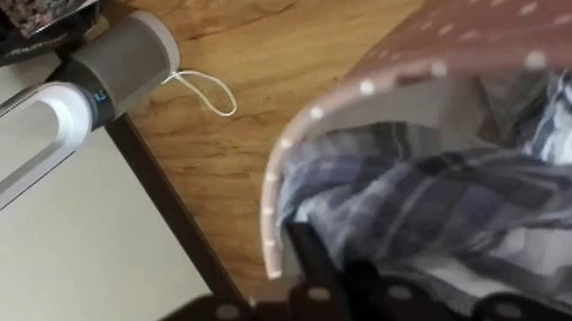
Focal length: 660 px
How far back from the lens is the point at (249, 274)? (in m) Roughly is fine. 2.68 metres
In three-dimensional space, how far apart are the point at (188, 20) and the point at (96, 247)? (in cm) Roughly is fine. 97 centimetres
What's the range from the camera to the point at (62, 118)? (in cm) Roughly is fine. 177 centimetres
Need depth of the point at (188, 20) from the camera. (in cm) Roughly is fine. 186 centimetres
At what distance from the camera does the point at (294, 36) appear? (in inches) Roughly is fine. 65 inches
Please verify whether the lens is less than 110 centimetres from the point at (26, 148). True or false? false
